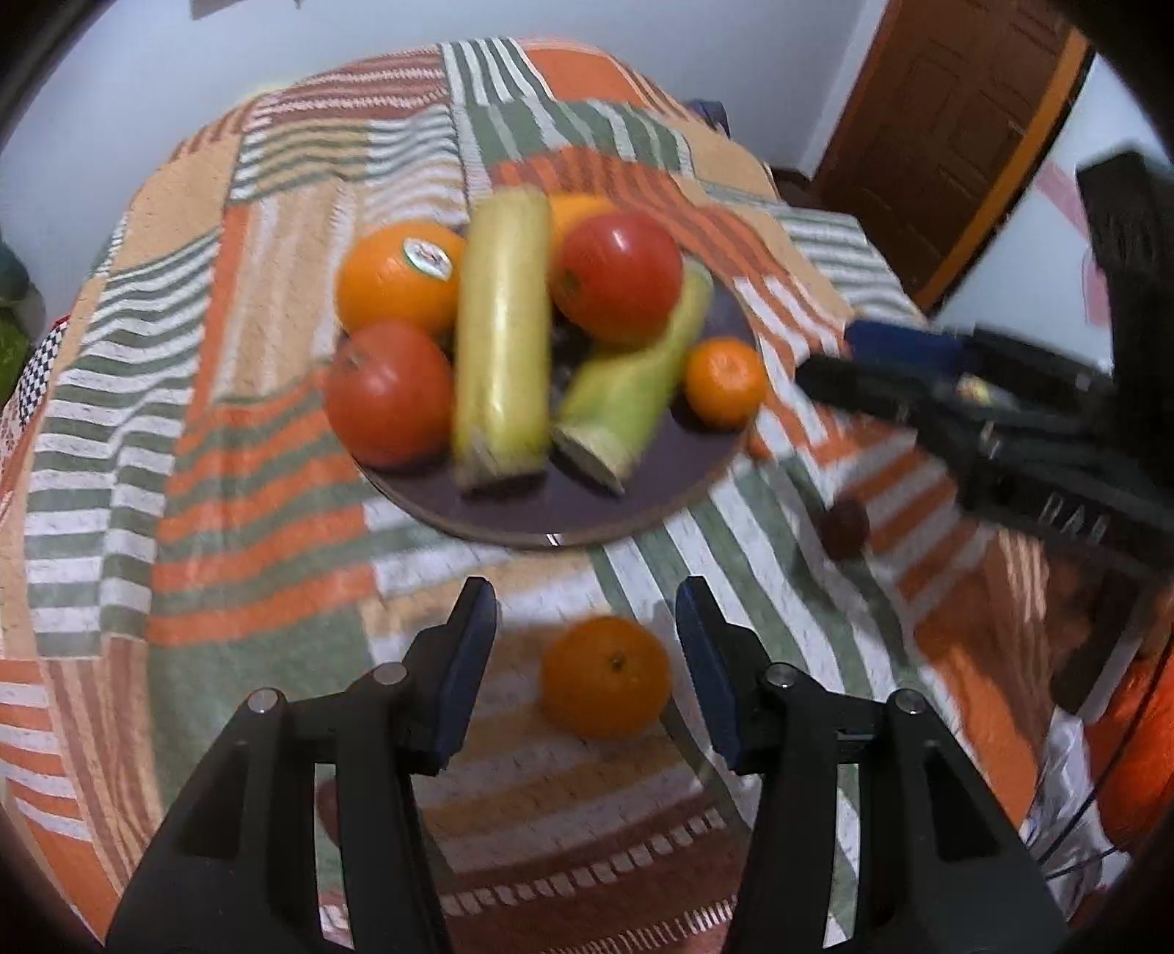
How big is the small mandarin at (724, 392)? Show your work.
Real size ≈ 3.7 cm
Edge pixels: (724, 337), (724, 430)
Apparent size = 430 - 337 = 93 px
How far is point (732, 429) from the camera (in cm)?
17.6
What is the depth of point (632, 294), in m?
0.136
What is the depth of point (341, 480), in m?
0.160
